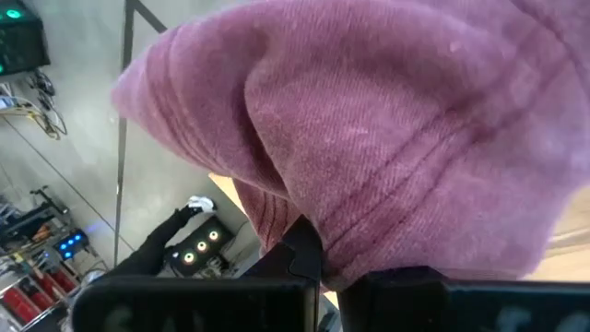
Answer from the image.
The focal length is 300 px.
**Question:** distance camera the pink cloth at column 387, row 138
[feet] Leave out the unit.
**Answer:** 0.3

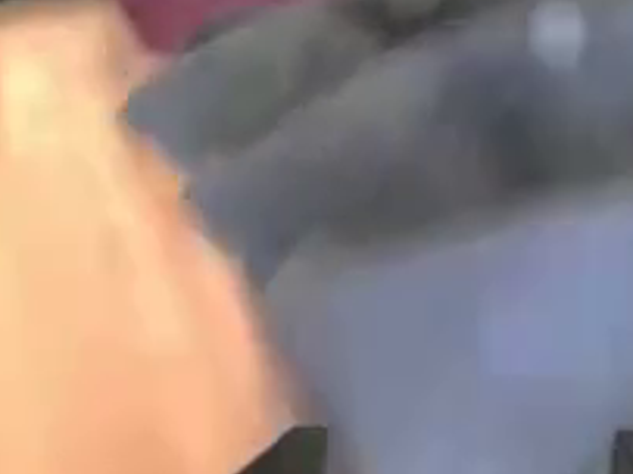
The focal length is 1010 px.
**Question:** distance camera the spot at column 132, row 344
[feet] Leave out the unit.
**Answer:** 1.5

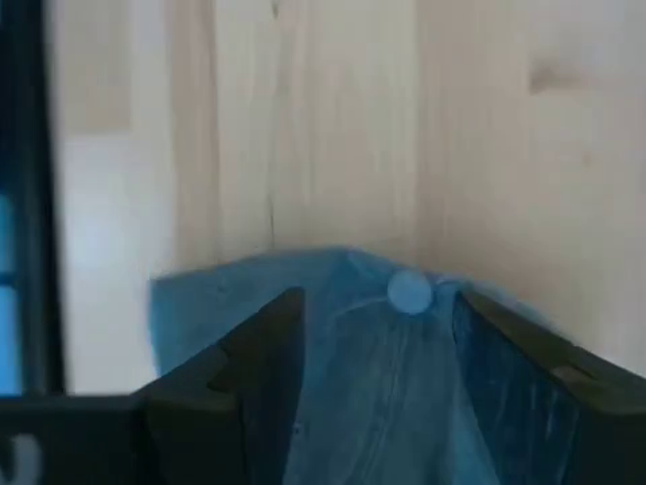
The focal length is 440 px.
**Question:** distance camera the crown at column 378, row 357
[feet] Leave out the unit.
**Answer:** 0.6

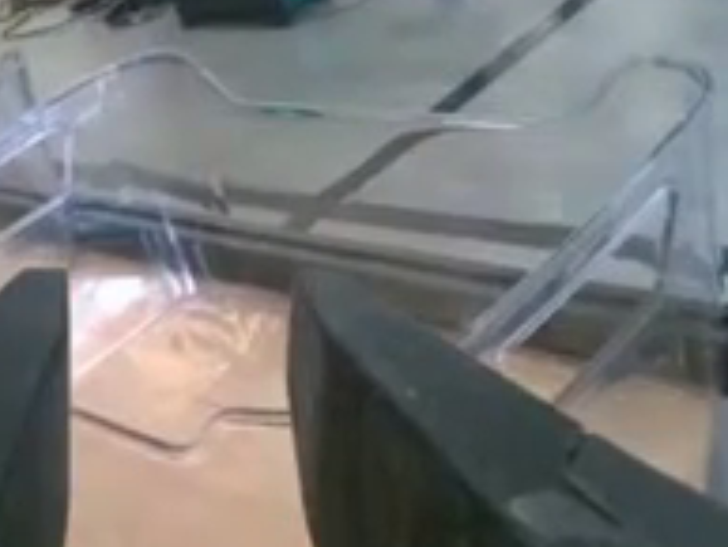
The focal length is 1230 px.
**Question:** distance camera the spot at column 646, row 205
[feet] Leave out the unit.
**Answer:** 1.1

